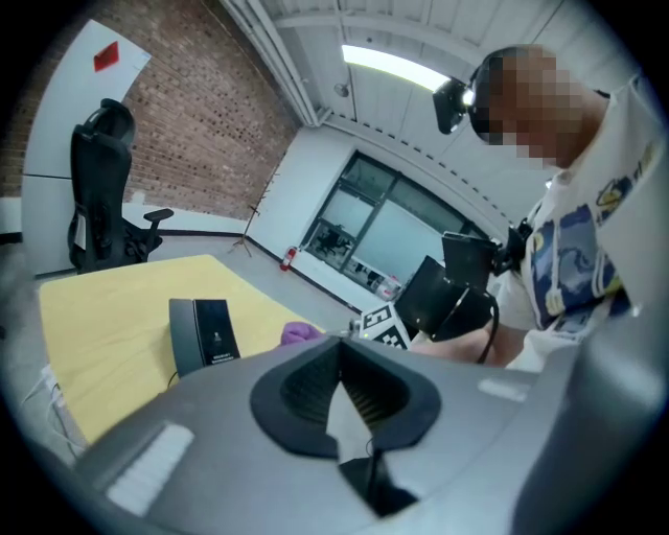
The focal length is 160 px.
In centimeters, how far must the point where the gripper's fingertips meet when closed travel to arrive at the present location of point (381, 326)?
12.1

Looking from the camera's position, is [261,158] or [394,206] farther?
[394,206]

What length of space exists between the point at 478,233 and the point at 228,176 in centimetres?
440.7

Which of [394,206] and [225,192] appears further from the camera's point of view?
[394,206]

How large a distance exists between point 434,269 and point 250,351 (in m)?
1.035

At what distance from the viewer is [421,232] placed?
2649mm

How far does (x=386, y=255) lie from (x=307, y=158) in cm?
227.5

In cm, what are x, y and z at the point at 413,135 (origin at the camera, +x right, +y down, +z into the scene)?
(112.9, -185.0, 177.8)

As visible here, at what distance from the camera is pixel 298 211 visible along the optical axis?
2.678 m

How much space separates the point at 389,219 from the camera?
271.8 centimetres

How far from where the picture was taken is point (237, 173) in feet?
6.409

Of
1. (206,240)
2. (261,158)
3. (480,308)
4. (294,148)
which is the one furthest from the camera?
(294,148)

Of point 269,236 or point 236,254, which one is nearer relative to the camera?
point 236,254

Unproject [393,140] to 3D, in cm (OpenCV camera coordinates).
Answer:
(95.0, -200.2, 211.5)

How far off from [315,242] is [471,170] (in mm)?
2833

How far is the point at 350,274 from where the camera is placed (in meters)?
2.877

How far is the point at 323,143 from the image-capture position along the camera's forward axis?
8.063 feet

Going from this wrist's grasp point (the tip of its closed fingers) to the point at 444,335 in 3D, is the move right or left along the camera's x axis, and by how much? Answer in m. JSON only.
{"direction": "right", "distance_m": 0.737}

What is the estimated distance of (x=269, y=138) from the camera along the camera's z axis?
2.009 metres

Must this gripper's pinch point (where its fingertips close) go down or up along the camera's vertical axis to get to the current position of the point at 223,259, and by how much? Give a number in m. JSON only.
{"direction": "up", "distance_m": 0.094}

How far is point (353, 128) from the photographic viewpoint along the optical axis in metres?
2.202

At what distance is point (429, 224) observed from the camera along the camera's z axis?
2617mm

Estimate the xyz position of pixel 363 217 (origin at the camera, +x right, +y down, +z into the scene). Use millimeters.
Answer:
(506, -819, 2784)

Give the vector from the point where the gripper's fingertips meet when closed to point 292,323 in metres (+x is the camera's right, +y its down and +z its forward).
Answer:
(-0.084, 0.054, 0.154)

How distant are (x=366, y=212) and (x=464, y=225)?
6.384 feet

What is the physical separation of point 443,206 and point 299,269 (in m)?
2.929

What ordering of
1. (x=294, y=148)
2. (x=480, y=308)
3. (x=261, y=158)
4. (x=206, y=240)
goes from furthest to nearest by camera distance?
(x=294, y=148), (x=261, y=158), (x=206, y=240), (x=480, y=308)
